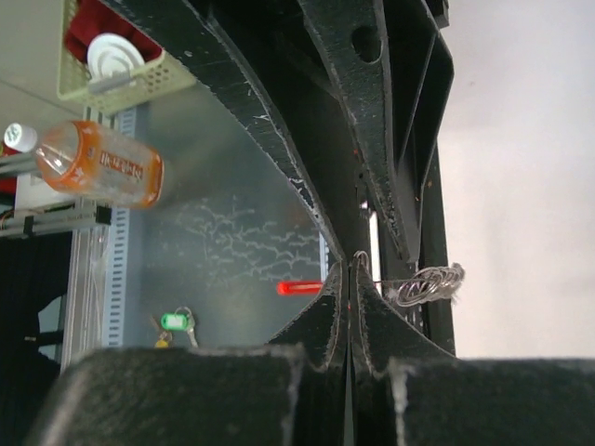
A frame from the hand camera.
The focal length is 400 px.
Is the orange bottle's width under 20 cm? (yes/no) yes
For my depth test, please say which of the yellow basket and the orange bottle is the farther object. yellow basket
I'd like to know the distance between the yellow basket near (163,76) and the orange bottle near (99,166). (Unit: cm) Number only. 18.2
